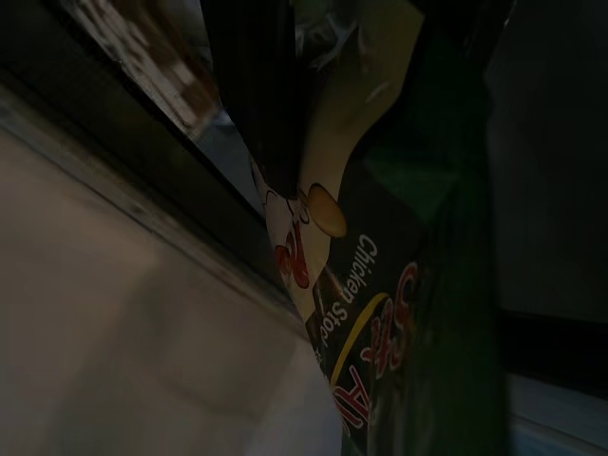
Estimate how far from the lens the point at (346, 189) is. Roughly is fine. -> From where the picture was taken, the point at (346, 189) is about 7 centimetres away.
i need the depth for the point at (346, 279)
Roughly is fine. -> Along the camera's viewing axis, the point at (346, 279) is 8 centimetres out.
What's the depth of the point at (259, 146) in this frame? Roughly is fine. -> The point at (259, 146) appears at a camera distance of 8 centimetres.
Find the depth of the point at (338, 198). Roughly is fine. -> Measured from the camera, the point at (338, 198) is 7 centimetres away.
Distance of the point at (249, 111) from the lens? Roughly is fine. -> The point at (249, 111) is at a depth of 7 centimetres.
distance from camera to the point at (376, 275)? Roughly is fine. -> In this image, the depth of the point at (376, 275) is roughly 7 centimetres.
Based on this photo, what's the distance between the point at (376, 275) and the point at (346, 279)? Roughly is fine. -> In the real scene, the point at (376, 275) and the point at (346, 279) are separated by 1 centimetre, point to point.
